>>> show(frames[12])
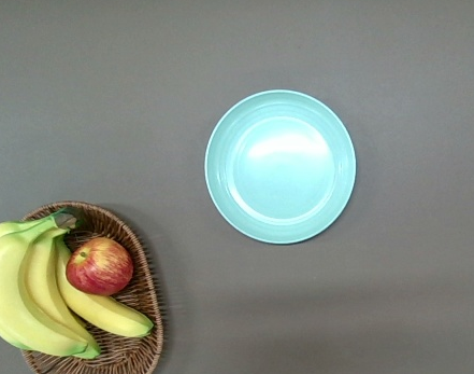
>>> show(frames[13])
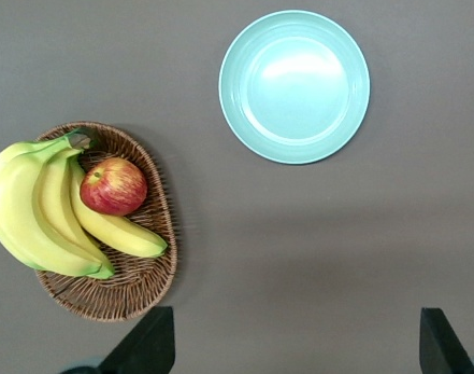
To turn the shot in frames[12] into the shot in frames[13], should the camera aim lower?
yes
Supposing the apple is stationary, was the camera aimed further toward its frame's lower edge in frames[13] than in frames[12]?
yes
